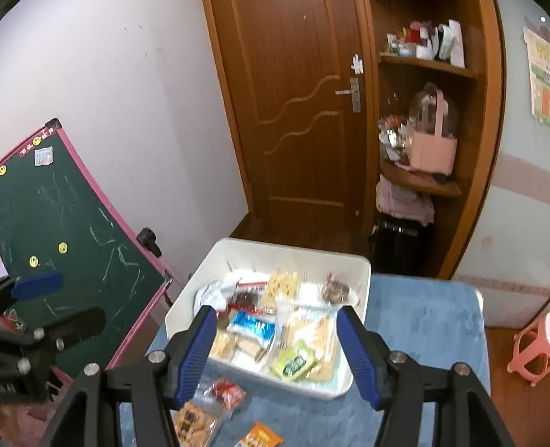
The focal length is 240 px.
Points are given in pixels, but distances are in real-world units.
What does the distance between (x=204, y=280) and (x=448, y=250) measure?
82.0 cm

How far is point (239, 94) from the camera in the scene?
1.317m

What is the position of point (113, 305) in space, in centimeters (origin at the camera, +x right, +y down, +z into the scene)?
(-48.2, 22.9, 55.9)

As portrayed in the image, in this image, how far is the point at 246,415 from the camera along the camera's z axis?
0.281 meters

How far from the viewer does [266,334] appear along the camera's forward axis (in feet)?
1.220

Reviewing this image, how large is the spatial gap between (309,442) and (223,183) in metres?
1.446

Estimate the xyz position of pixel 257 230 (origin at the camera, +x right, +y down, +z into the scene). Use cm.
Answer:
(-12.8, 5.1, 178.0)

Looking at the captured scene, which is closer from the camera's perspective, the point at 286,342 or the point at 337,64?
the point at 286,342

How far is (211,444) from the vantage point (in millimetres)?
238

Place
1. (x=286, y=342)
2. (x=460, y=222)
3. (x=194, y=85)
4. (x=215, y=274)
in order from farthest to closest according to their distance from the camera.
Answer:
(x=194, y=85)
(x=460, y=222)
(x=215, y=274)
(x=286, y=342)

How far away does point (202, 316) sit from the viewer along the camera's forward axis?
0.325 feet

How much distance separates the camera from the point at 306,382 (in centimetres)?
31.4

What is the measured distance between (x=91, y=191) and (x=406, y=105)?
1385 millimetres

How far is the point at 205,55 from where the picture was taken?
110.9cm

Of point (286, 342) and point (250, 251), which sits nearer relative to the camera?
point (286, 342)

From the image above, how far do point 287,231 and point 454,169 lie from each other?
47.87 inches

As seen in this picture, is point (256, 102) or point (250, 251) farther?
point (256, 102)

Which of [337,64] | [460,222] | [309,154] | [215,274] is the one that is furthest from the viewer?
[309,154]

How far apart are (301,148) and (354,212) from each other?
21.54 inches

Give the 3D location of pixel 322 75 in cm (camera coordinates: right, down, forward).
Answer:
(24.8, -80.3, 108.7)

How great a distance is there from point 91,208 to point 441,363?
926 millimetres

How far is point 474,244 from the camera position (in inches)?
25.42

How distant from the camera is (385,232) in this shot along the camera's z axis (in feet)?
3.471
